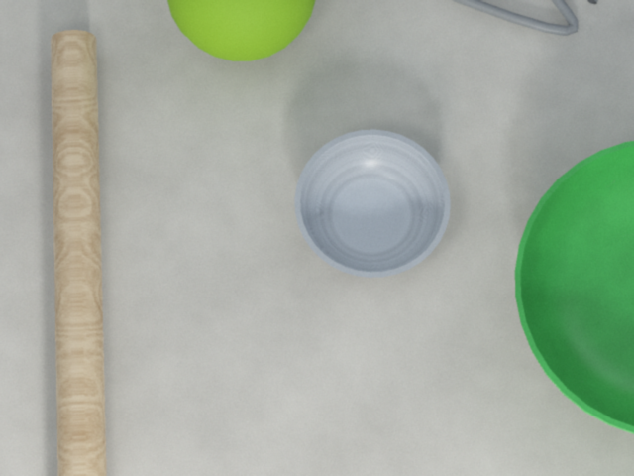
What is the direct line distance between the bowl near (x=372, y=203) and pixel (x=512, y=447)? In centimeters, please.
15.1 centimeters
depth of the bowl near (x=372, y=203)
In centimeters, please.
119.9 centimeters
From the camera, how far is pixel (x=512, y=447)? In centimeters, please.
116.4 centimeters
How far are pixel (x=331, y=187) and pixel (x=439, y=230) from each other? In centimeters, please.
6.7 centimeters
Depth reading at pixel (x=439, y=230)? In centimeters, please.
117.3 centimeters
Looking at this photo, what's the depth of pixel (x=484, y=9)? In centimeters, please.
123.3 centimeters
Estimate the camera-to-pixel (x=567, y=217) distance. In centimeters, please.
118.1 centimeters
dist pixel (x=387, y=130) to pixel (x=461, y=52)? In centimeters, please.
6.2 centimeters
